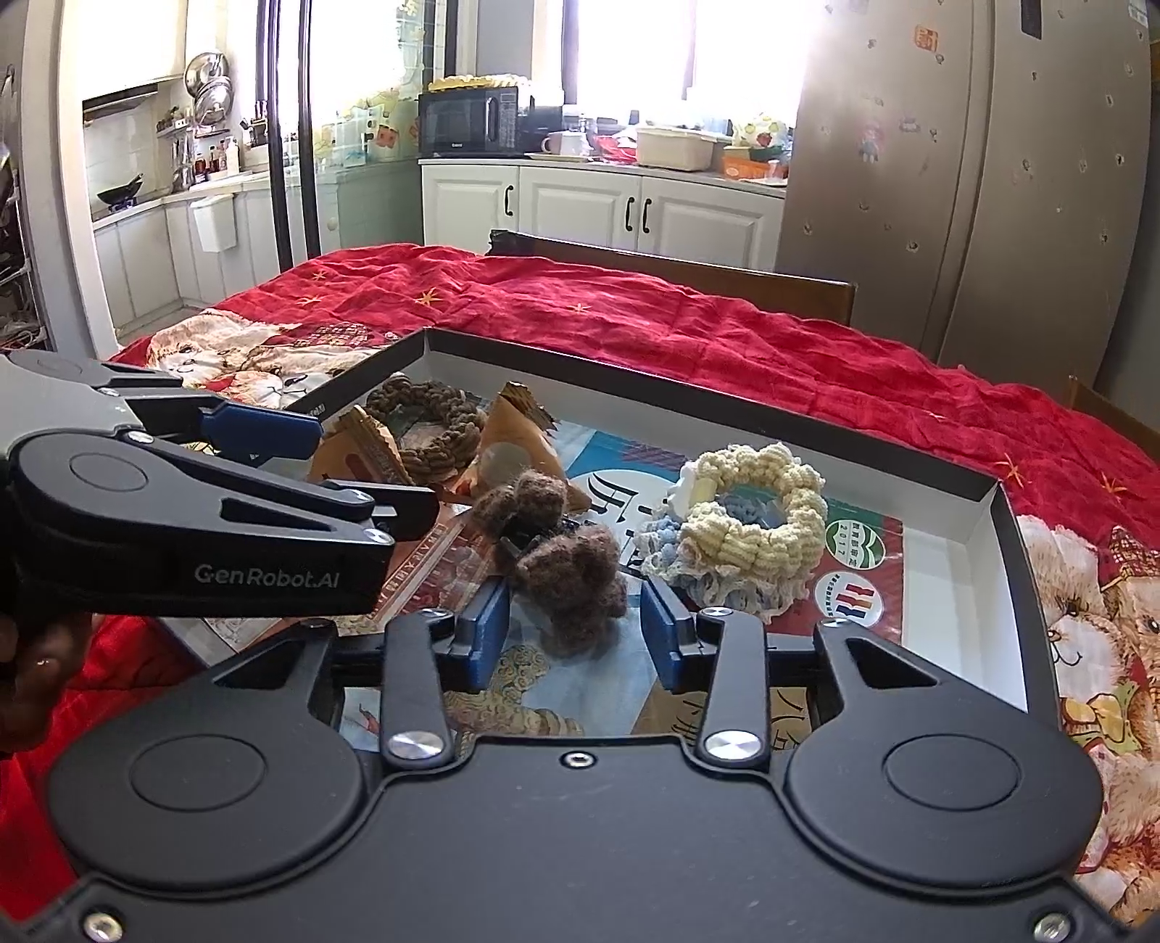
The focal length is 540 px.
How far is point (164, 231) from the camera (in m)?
2.50
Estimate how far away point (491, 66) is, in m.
1.84
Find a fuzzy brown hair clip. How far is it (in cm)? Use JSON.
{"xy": [565, 564], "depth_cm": 15.0}
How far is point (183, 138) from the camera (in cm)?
244.0
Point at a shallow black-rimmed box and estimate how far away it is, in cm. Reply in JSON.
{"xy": [972, 616], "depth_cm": 17.4}
